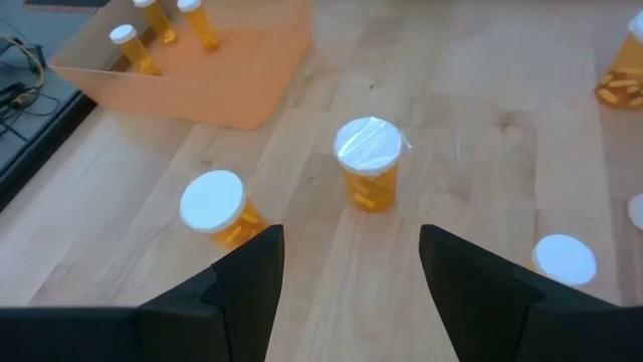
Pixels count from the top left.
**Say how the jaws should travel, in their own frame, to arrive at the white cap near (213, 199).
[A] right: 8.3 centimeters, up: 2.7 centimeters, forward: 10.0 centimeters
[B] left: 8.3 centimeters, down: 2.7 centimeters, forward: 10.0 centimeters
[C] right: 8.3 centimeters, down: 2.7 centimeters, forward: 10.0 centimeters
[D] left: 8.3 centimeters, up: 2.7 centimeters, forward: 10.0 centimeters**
[B] left: 8.3 centimeters, down: 2.7 centimeters, forward: 10.0 centimeters

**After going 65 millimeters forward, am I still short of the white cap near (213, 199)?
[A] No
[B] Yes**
[B] Yes

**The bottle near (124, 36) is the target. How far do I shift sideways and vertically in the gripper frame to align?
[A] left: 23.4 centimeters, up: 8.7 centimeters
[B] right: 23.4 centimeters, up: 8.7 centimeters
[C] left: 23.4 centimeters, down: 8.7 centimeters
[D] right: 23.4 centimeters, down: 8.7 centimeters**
[A] left: 23.4 centimeters, up: 8.7 centimeters

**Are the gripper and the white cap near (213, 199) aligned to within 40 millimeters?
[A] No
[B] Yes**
[A] No

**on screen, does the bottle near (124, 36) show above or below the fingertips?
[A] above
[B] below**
[A] above

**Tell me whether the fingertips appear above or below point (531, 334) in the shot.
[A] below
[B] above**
[B] above

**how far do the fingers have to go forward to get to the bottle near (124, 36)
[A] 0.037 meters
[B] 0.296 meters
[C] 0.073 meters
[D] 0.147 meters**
[B] 0.296 meters

